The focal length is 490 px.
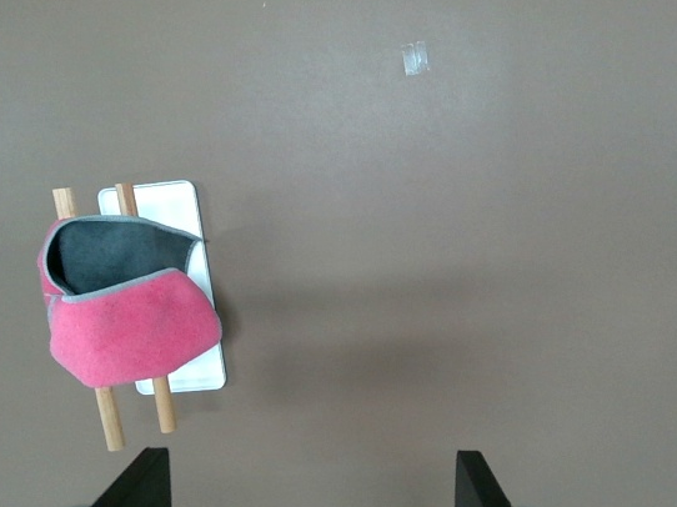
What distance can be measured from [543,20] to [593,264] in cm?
25.8

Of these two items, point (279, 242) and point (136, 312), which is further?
point (279, 242)

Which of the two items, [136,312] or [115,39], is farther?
[115,39]

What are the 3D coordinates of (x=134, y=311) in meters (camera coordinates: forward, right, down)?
(0.429, -0.181, 0.052)

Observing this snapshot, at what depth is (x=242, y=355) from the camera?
560 mm

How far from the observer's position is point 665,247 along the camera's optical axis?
51.6cm

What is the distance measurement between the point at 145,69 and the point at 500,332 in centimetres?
47.7

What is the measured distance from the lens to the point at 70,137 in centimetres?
53.0

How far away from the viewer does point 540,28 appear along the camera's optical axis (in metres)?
0.490

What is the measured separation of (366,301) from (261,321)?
0.122 metres

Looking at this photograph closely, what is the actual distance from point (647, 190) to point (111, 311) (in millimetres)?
543

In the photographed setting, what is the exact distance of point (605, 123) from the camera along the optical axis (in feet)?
1.640

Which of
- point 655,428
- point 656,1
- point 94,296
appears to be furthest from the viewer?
point 655,428

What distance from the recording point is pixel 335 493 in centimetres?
58.2

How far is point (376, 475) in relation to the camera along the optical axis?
0.575 meters

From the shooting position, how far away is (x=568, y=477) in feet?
1.847

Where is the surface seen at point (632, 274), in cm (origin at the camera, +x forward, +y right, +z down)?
(52.2, 32.3, 2.3)

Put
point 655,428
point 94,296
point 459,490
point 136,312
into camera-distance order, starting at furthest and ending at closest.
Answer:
point 655,428, point 136,312, point 94,296, point 459,490

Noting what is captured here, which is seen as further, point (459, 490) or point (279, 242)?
point (279, 242)

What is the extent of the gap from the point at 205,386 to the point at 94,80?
35.6 centimetres

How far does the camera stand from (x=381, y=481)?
0.576 m

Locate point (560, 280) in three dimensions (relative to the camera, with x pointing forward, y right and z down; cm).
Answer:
(52.7, 24.5, 3.0)

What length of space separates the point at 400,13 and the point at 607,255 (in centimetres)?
33.7
